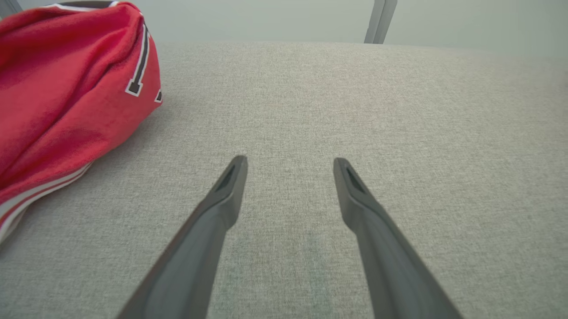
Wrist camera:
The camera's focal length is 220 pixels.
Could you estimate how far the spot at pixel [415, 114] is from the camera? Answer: 225mm.
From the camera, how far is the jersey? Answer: 129mm.
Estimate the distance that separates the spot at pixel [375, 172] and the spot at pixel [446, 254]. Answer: 72mm.
